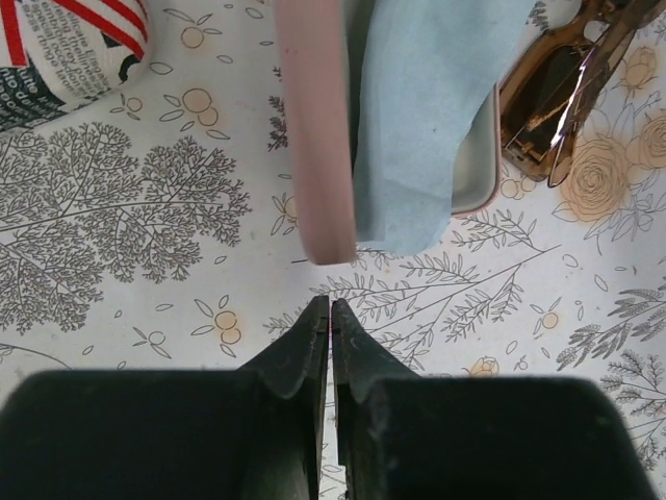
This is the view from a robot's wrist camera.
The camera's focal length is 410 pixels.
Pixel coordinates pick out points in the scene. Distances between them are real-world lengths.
Going straight from the spot at x=305, y=353 to the spot at x=141, y=69 covers 12.1 cm.
From where the picture was taken, the spot at x=558, y=111 is about 18.2 cm away.
Compared with the spot at x=141, y=69, the spot at x=574, y=214 is farther from the lens by 6.2 cm.
Depth-wise, the spot at x=197, y=172 exceeds the spot at x=311, y=127 by 7.6 cm.
The spot at x=558, y=111 lies at a distance from the spot at x=574, y=214 of about 5.6 cm.
